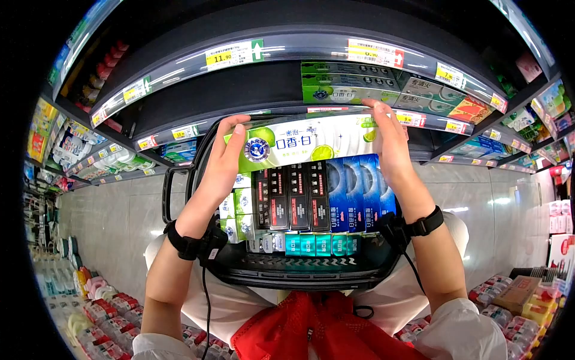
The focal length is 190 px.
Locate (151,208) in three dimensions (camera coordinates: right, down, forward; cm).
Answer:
(-86.7, 8.8, 77.6)

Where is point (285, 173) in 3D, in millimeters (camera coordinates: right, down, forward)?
(-39, -40, 374)

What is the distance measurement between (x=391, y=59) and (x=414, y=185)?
0.202 m

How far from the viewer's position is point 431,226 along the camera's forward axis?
209 mm

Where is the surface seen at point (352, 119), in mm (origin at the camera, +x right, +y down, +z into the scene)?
(60, -92, 213)

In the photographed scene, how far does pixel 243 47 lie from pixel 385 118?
0.741 feet

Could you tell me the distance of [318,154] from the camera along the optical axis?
0.773ft

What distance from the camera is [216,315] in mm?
273

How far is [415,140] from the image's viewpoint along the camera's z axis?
725 millimetres

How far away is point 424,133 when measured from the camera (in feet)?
2.171

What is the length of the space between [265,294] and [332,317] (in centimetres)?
50.5

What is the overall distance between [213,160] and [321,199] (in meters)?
0.220

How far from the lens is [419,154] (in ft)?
2.356

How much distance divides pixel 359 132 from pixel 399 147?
0.055 metres

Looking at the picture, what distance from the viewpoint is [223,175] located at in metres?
0.206

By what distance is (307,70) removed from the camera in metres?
0.343

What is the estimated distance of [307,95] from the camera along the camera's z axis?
0.367m

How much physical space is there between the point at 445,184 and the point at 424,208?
0.831 meters
